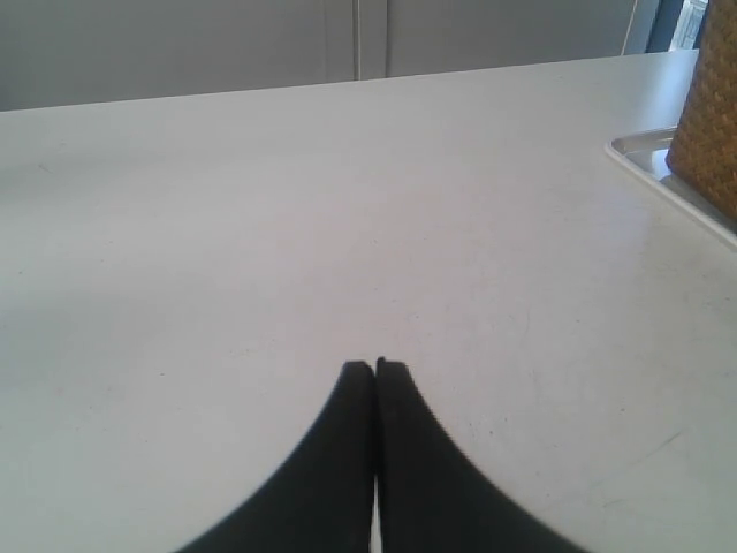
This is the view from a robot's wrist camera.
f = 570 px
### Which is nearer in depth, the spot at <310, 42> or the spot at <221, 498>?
The spot at <221, 498>.

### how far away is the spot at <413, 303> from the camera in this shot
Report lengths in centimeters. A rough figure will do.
38 centimetres.

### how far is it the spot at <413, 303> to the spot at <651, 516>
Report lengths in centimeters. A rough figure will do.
18 centimetres.

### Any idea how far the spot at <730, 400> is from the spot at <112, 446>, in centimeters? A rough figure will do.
32 centimetres.

